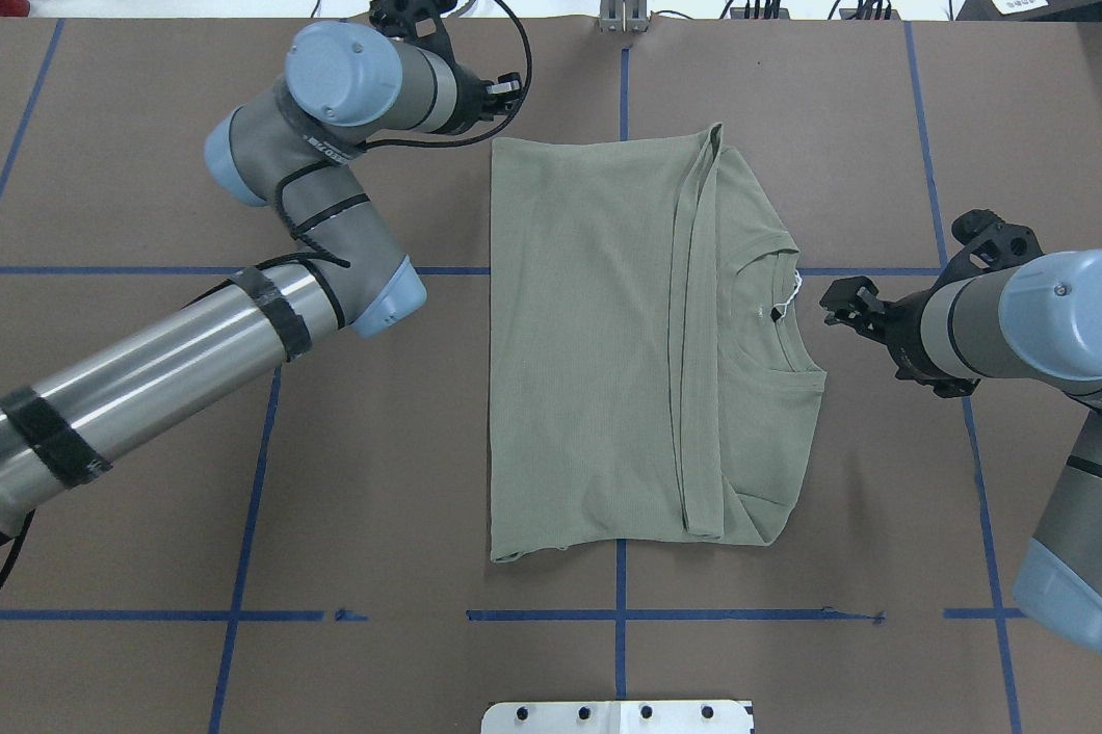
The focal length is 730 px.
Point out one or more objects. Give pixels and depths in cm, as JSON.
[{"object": "aluminium frame post", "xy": [622, 8], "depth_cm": 99.1}]
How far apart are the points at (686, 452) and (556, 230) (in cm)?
31.7
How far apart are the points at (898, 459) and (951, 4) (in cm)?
80.7
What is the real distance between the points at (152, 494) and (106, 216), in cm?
38.2
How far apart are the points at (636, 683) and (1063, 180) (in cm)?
81.9
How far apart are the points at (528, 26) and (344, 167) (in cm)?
51.0
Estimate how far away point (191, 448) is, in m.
0.818
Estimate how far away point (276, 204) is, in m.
0.623
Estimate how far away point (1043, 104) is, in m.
0.988
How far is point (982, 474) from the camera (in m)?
0.814
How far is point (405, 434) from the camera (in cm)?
82.4
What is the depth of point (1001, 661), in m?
0.744
